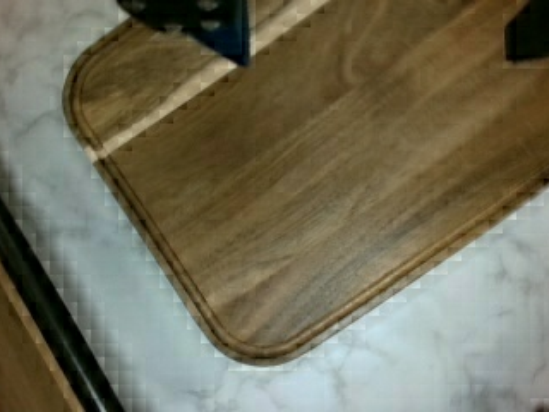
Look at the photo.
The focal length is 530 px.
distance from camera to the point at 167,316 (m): 0.429
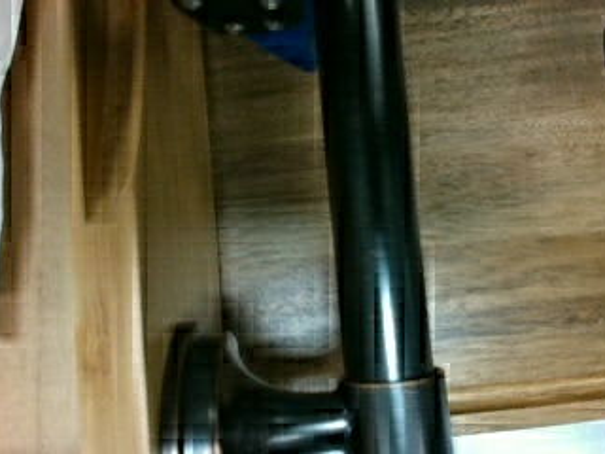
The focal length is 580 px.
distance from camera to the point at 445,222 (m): 0.205
